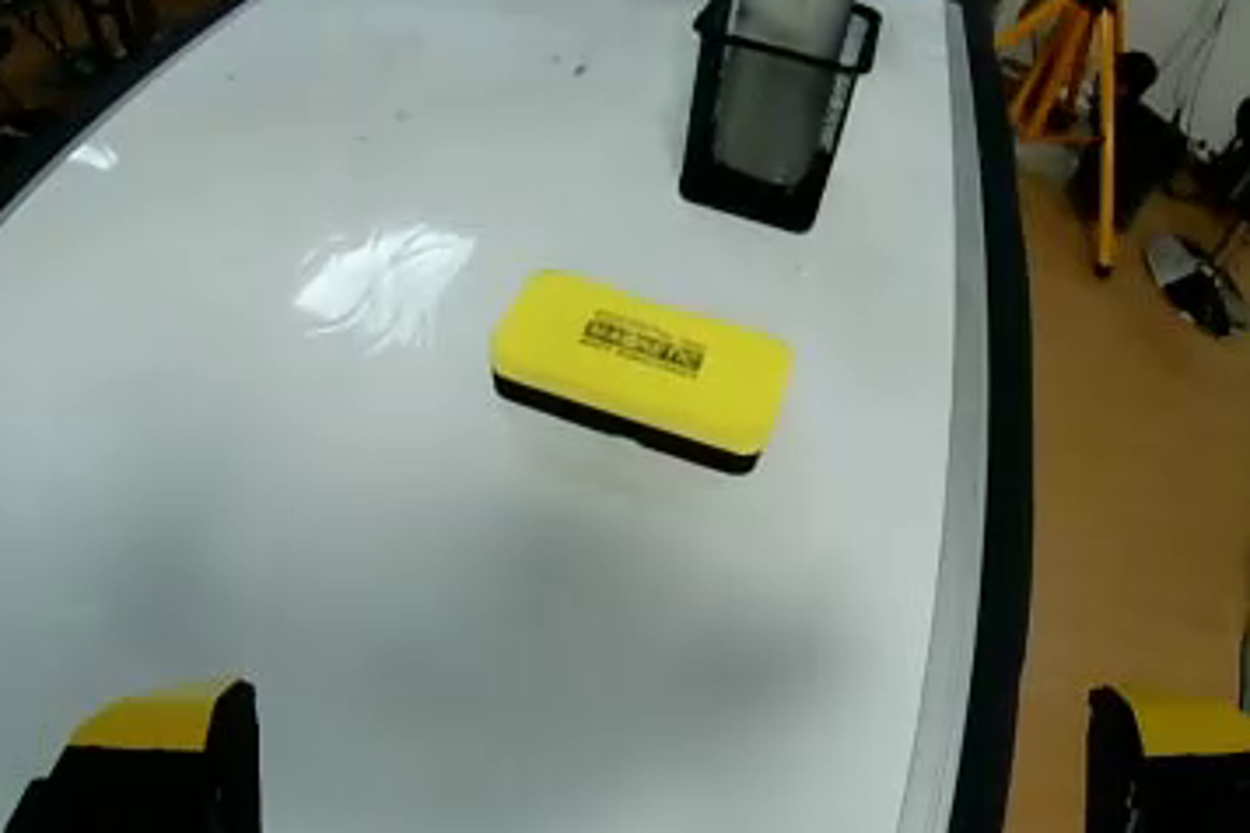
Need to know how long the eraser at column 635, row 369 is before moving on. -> 11.1 centimeters
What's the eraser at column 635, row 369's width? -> 5.2 centimeters
